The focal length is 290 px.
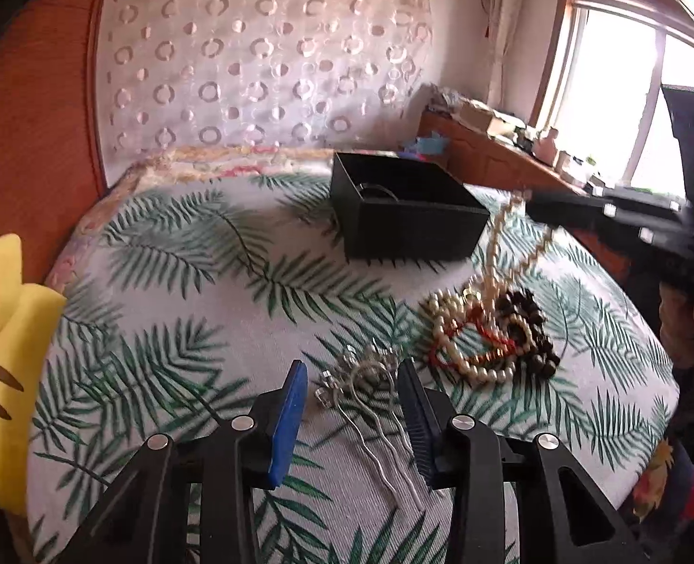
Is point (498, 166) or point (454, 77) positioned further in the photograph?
point (454, 77)

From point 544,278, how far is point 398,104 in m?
2.10

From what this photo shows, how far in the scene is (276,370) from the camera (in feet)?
0.53

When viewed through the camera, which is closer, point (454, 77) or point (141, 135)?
point (141, 135)

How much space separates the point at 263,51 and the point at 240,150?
889 millimetres

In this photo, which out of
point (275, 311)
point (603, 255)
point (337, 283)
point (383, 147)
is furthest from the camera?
point (383, 147)

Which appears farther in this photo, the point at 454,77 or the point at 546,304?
the point at 454,77

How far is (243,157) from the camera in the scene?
3.866 ft

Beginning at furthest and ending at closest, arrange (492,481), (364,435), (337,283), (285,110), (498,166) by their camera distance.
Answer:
(285,110) > (498,166) > (337,283) > (364,435) > (492,481)

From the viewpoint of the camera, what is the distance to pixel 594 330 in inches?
9.00

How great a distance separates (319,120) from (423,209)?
2.00m

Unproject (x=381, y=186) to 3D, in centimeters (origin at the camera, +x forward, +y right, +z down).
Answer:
(32.5, 4.0, -11.1)

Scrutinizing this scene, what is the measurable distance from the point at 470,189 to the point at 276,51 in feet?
5.88

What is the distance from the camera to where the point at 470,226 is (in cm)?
24.4

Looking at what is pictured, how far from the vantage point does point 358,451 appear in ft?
0.43

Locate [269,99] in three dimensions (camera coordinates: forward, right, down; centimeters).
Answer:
(165.2, -52.8, -123.7)

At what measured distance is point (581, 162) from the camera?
118.7 centimetres

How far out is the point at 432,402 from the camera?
8.6 cm

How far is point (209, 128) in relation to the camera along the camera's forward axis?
1636 millimetres

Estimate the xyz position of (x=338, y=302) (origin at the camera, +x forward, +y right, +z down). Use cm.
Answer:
(20.9, -0.6, 1.5)

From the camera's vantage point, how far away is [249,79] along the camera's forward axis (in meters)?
1.50

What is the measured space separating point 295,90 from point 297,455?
2.10 meters

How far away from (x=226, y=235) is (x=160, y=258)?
2.56 inches
